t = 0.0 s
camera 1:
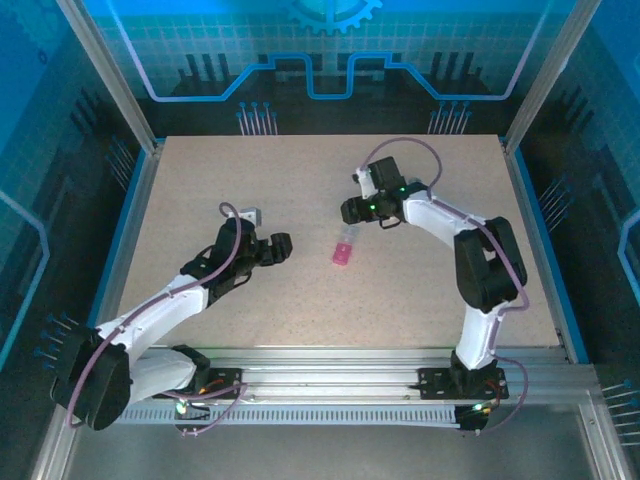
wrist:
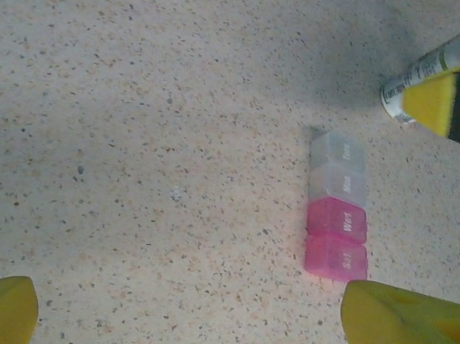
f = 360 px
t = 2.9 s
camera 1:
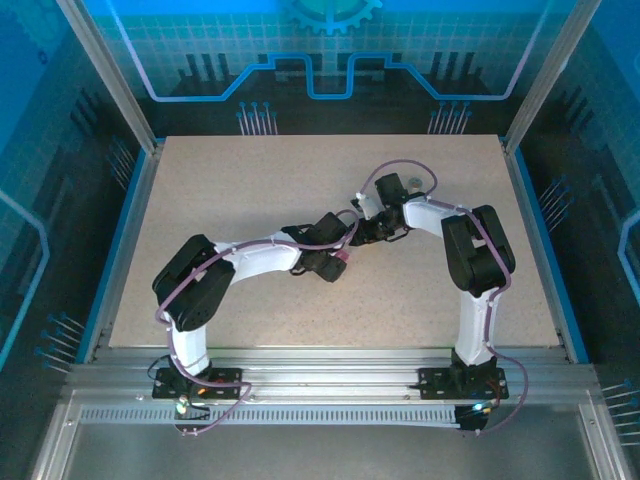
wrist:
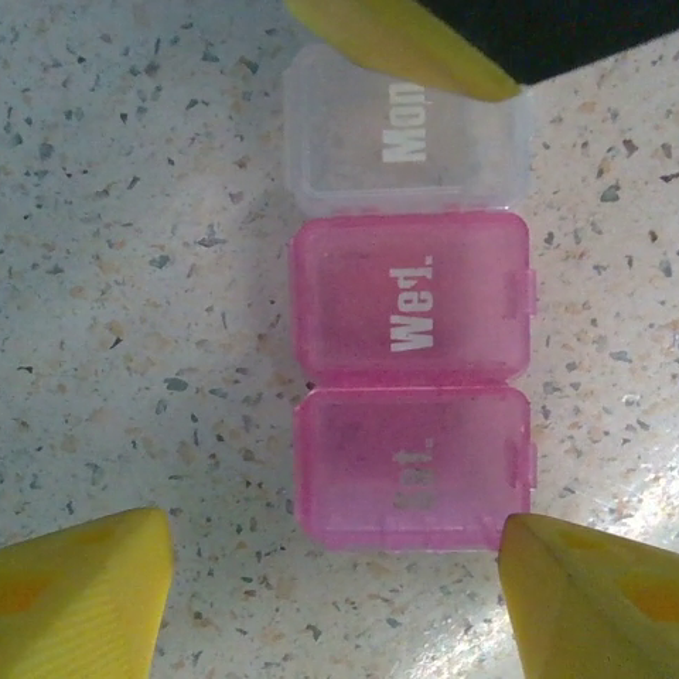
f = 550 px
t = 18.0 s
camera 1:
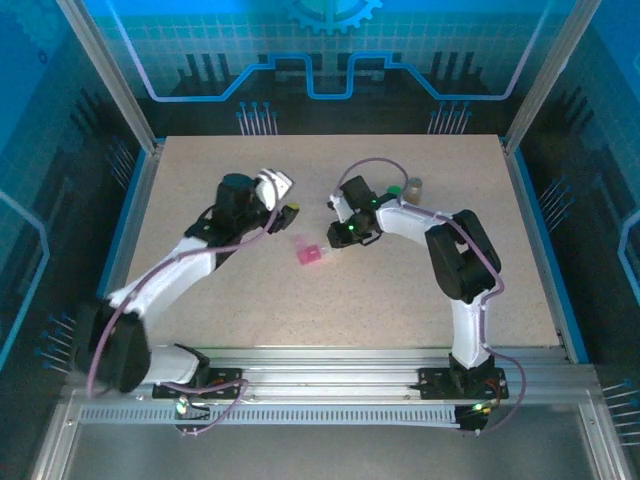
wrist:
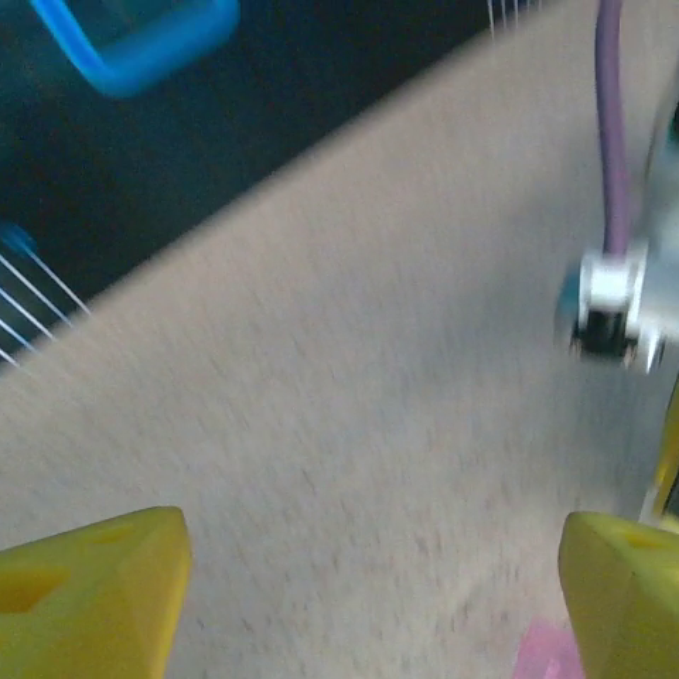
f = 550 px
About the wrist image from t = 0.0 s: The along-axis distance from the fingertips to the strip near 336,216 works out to 0.148 meters.
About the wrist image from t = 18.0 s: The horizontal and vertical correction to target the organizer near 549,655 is 0.084 meters right and 0.177 meters down.
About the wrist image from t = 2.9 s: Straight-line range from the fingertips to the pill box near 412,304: 0.042 meters.
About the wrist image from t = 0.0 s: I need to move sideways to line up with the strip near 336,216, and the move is 0.108 meters right.
